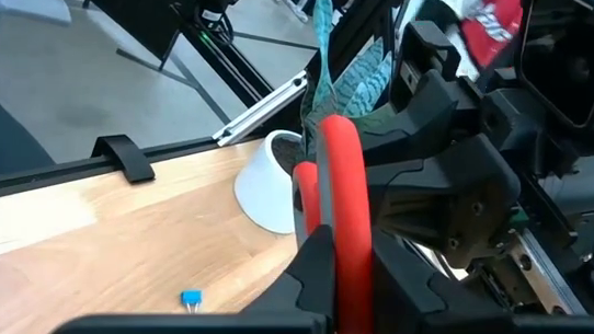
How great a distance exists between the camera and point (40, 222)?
0.858 feet

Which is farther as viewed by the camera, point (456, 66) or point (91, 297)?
point (91, 297)

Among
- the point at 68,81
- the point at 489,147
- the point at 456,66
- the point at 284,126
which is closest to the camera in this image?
the point at 489,147

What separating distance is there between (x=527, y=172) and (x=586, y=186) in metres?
0.030

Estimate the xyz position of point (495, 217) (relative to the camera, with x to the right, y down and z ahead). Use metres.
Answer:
(0.075, 0.019, 0.128)

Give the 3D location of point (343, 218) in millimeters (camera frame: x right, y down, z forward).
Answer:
(12, 13, 89)

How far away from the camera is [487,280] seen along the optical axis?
0.157 m

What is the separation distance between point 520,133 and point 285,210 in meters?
0.261

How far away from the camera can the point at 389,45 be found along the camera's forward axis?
1.337ft

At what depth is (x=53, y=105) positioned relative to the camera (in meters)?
1.382

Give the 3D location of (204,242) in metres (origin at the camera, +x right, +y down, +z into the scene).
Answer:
(-0.086, 0.071, 0.331)

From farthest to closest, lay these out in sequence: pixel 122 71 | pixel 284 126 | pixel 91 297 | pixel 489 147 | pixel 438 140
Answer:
pixel 122 71 → pixel 284 126 → pixel 91 297 → pixel 438 140 → pixel 489 147

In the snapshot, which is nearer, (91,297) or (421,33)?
(421,33)

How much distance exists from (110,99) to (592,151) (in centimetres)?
174.4

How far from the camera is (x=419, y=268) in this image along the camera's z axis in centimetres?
7.2

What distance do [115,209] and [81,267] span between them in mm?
60

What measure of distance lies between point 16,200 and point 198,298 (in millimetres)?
151

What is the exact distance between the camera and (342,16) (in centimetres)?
43.2

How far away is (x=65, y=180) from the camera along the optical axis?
29.6cm

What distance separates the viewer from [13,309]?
8.59 inches

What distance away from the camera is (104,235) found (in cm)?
28.2

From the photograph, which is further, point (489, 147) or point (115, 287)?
point (115, 287)

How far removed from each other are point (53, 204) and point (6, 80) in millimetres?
1421
